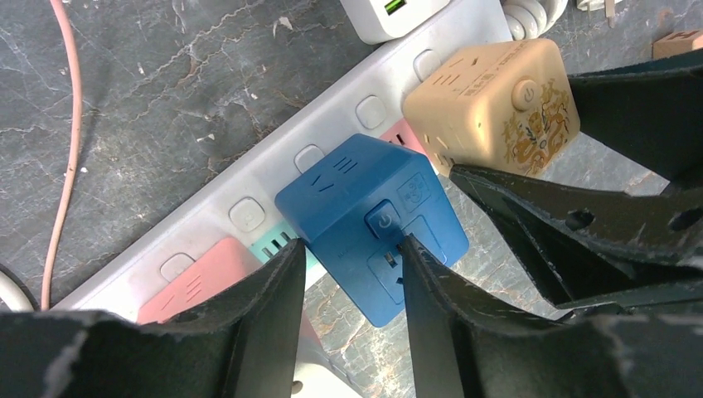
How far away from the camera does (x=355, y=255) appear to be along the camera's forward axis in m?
0.142

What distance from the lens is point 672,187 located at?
0.158 meters

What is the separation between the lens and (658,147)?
162 millimetres

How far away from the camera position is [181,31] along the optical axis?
6.82 inches

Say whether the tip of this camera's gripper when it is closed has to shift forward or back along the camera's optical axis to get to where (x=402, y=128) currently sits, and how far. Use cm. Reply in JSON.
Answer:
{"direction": "forward", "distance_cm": 5.2}

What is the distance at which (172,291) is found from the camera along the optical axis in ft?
0.546

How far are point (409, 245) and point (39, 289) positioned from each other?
18.9 cm

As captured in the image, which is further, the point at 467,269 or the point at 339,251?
the point at 467,269

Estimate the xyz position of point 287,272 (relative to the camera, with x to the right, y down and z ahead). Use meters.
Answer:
(-0.020, 0.021, 0.104)

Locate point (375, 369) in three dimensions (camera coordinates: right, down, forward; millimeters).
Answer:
(15, 137, 289)

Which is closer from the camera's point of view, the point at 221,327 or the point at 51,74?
the point at 221,327

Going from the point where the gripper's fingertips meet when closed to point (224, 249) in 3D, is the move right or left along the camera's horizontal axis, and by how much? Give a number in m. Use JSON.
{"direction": "left", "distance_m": 0.063}

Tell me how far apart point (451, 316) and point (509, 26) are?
20.6cm

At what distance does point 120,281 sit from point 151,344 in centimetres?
15.5

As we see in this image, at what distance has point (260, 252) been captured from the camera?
18.8 cm

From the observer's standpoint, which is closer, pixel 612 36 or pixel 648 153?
pixel 648 153

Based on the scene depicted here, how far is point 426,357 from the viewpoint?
0.305 feet

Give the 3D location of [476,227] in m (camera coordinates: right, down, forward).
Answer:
(0.096, 0.022, 0.289)

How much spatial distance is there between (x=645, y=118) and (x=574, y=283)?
0.265 ft

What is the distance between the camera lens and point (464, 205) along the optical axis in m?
0.277

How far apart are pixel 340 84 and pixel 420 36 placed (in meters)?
0.050

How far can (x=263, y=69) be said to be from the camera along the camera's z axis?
193 mm

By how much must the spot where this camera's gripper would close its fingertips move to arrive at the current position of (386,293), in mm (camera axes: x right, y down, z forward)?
(15, 21, 5)

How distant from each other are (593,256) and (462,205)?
14.6 centimetres

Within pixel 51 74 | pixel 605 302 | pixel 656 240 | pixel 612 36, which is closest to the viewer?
pixel 656 240

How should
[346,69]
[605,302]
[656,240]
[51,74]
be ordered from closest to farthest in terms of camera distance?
[656,240]
[605,302]
[51,74]
[346,69]

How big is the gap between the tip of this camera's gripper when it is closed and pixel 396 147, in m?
0.045
